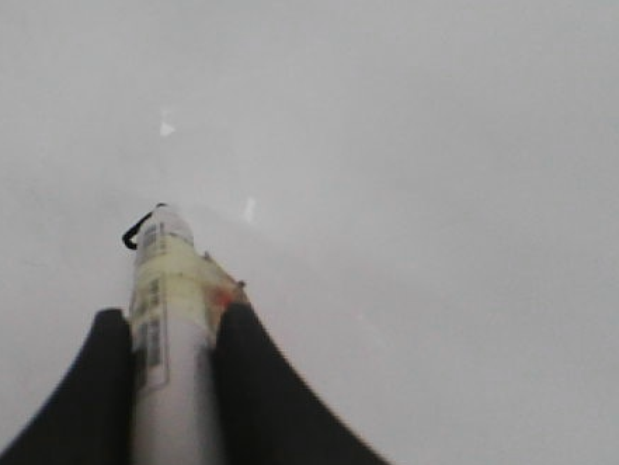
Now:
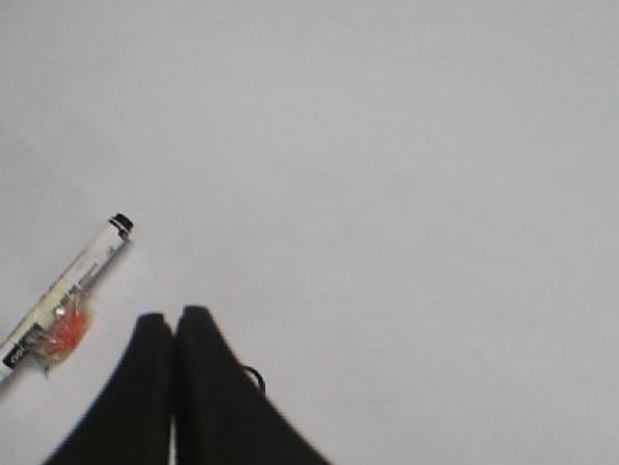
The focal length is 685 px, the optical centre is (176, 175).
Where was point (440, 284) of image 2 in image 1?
[585, 12]
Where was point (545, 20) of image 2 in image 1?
out of view
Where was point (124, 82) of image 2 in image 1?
out of view
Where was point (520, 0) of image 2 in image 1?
out of view
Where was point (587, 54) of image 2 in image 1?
out of view
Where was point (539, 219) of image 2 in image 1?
out of view
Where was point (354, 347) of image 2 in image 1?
[410, 149]
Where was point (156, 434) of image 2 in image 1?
on the gripper
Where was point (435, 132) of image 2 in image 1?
out of view
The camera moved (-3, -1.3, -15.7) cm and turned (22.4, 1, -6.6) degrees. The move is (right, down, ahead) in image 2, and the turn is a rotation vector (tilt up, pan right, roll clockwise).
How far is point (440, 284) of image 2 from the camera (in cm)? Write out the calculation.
In image 1: (585, 12)
Lens distortion: small
Corrected for the turn = (585, 12) rotated by (-22.4, -1, 6.6) degrees = (568, 330)
Shift in x = 568 - 440 = 128 px
Pixels from centre = 568 - 176 = 392 px
Depth = (focal length · move right - pixels from centre · move ahead) / shift = (685 · (-3) - 392 · (-15.7)) / 128 = (-2055 - (-6154.4)) / 128 = 4099.4 / 128 = 32.0 cm
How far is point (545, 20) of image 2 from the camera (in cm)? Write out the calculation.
In image 1: out of view, so can't triangulate
Estimated depth ≈ 37.9 cm
